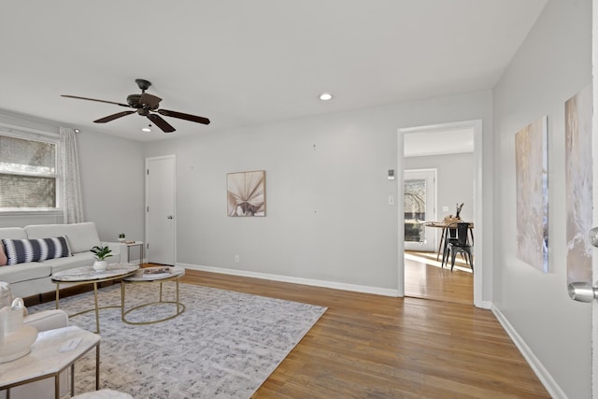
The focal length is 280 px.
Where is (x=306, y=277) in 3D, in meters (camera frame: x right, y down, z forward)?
(0.10, 1.16, 4.13)

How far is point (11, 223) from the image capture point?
3850 millimetres

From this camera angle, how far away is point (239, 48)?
2.31 m

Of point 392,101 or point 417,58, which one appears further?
point 392,101

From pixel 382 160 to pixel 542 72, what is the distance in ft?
6.23

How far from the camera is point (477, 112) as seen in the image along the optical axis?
10.6 feet

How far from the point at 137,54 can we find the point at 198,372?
2600 mm

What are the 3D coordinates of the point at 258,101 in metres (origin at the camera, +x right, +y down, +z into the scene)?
(-0.52, -1.25, 3.53)

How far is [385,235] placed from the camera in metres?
3.63

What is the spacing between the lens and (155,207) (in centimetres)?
552

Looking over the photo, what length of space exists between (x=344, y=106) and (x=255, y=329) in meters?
2.88

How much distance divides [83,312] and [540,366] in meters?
4.13

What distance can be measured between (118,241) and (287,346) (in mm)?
4259

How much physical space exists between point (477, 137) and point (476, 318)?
6.53 ft

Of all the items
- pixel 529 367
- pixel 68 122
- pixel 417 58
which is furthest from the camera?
pixel 68 122

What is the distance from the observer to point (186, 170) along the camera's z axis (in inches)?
205

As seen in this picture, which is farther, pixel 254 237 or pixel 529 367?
pixel 254 237

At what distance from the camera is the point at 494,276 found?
3.04m

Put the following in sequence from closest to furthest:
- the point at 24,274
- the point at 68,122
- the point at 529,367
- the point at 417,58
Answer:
the point at 529,367 < the point at 417,58 < the point at 24,274 < the point at 68,122

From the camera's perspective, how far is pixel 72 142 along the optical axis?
441 centimetres

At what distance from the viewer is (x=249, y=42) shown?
223 centimetres

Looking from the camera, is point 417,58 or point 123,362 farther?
point 417,58

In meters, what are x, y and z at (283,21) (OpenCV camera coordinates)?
(-0.11, -1.28, 1.98)
